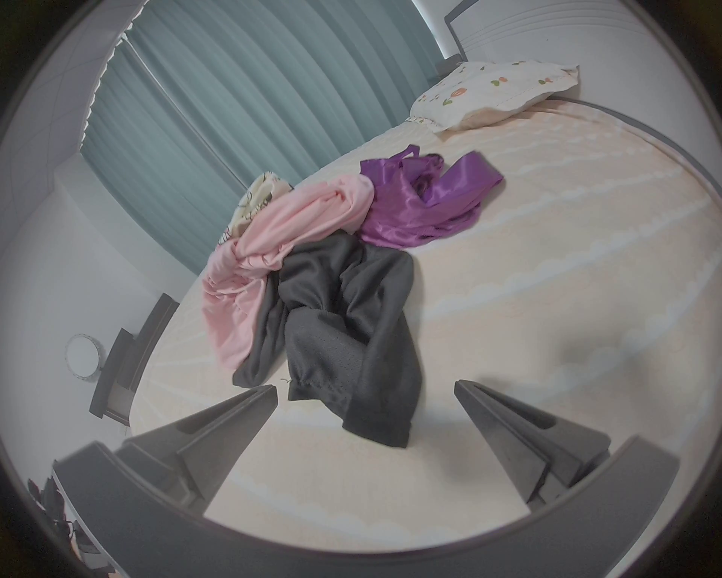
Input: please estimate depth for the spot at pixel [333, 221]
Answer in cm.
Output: 21.7 centimeters.
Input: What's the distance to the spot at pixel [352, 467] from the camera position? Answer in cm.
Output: 10.3 centimeters.
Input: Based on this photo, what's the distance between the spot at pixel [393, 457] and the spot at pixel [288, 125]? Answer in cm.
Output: 162.5 centimeters.
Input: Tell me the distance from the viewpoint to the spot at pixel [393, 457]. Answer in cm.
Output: 9.8 centimeters.
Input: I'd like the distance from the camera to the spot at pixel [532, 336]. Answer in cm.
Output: 9.8 centimeters.
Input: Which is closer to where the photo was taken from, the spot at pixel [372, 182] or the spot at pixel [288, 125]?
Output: The spot at pixel [372, 182].
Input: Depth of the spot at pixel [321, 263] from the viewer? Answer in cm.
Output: 20.1 centimeters.
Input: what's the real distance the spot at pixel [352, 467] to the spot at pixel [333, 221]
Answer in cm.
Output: 23.0 centimeters.
